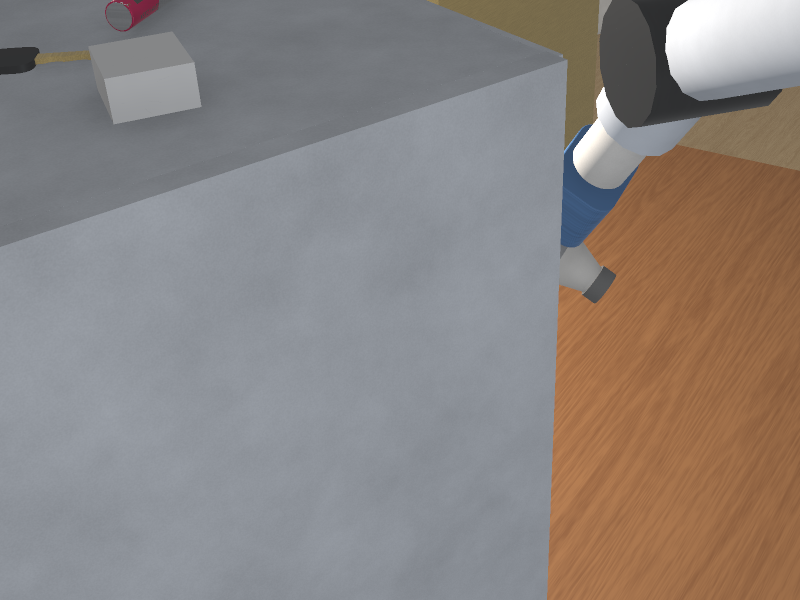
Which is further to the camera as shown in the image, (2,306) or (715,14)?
(715,14)

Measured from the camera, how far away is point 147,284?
363 millimetres

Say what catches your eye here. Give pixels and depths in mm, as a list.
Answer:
- block (145, 77): 397 mm

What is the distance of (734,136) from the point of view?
3803 millimetres

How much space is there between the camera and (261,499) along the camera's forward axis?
0.440 metres

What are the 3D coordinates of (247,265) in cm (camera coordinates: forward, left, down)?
(38.4, 5.5, -1.2)

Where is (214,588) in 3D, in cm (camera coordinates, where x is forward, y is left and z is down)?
(44.7, 7.7, 12.0)

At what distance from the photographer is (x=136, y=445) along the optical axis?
0.390 metres

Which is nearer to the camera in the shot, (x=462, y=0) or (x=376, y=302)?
(x=376, y=302)

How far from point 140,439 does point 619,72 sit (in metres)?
0.437

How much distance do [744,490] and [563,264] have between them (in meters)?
0.423

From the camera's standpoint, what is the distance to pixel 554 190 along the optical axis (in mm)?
462

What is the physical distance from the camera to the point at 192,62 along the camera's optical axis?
0.401 m

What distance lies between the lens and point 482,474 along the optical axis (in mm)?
521

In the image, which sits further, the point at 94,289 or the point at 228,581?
the point at 228,581

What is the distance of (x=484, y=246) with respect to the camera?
451 mm

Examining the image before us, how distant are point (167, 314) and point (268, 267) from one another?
41mm

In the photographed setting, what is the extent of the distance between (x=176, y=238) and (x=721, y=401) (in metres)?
1.017
